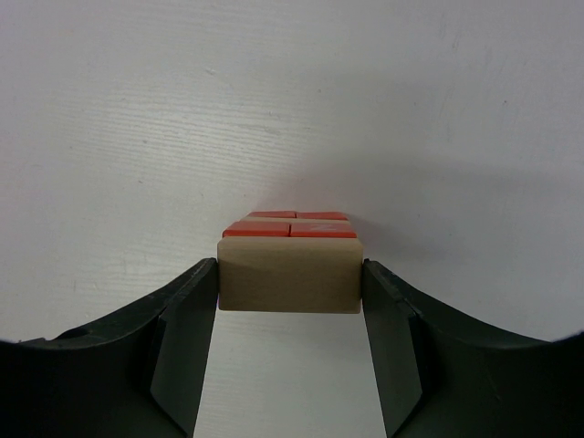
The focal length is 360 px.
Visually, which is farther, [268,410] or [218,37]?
[268,410]

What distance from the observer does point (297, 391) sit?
0.25m

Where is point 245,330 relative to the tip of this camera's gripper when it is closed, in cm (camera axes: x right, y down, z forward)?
(-2.9, 5.5, 9.1)

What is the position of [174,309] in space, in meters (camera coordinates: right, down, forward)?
(-0.030, 0.024, 0.095)

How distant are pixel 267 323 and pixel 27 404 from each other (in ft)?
0.65

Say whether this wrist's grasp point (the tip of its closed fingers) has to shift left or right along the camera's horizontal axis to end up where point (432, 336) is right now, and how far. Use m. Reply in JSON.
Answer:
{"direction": "right", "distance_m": 0.029}

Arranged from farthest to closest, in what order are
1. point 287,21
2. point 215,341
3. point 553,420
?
point 215,341 → point 287,21 → point 553,420

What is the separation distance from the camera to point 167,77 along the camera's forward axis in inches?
8.62

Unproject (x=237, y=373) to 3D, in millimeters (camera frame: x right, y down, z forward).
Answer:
(-35, 107, 245)

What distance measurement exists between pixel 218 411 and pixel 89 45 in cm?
25.3

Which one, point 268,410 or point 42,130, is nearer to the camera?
point 42,130

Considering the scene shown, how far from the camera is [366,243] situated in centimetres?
23.1

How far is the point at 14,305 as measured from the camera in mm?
241

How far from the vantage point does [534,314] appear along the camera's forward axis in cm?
23.6

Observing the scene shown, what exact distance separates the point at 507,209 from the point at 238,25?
0.664 feet

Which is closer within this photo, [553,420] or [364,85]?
[553,420]

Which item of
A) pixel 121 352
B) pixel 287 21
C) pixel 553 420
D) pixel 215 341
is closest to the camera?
pixel 553 420

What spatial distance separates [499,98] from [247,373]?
24.0cm

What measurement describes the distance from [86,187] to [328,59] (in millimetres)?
172

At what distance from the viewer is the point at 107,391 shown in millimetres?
62

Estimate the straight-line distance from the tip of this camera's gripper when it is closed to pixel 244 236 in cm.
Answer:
2.3

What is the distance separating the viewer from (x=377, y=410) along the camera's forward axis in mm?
247

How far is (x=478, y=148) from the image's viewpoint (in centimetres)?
22.2

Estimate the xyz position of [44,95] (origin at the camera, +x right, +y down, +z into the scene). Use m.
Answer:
(-0.152, -0.076, 0.222)

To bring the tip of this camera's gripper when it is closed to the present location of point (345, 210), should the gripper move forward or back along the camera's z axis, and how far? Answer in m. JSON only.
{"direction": "forward", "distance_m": 0.079}

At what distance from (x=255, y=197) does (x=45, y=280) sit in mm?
153

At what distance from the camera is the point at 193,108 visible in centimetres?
22.1
